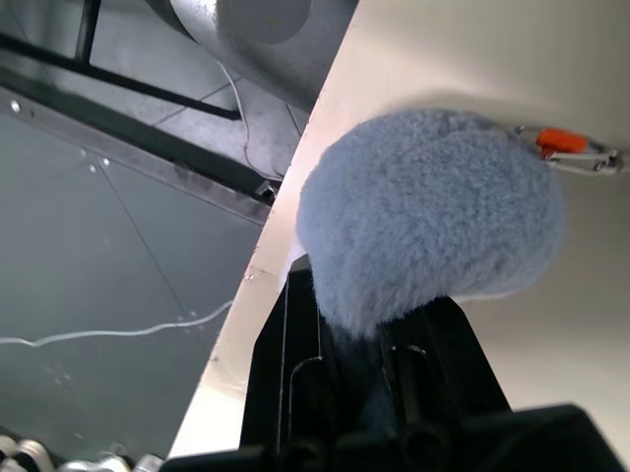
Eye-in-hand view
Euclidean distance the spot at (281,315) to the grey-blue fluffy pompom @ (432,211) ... 0.03 m
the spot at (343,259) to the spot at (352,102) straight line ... 0.07 m
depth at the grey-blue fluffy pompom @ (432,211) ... 0.07 m
